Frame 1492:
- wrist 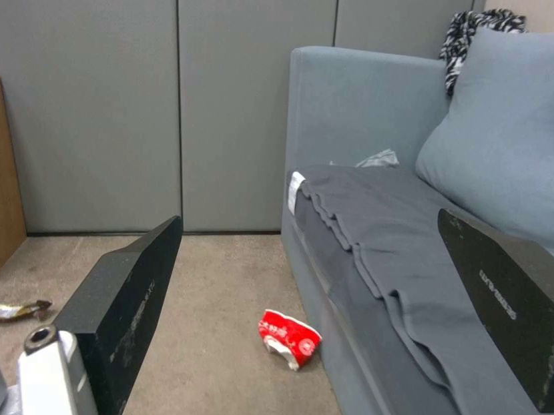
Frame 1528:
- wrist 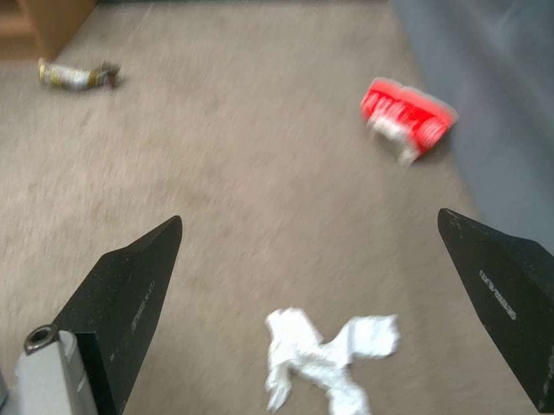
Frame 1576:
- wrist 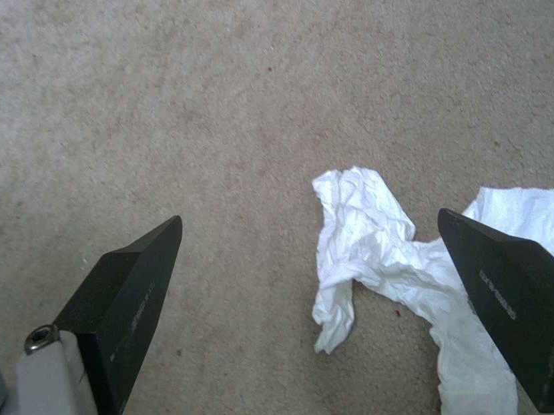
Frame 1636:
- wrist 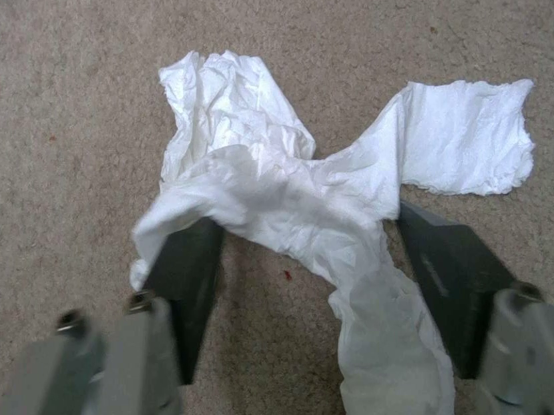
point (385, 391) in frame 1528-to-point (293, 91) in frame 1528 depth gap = 0.355 metres
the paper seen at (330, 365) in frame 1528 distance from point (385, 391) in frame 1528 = 0.064 metres
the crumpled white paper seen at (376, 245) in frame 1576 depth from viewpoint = 0.198 metres
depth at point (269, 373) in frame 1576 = 0.201 metres
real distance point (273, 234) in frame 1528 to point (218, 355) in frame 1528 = 0.159 metres
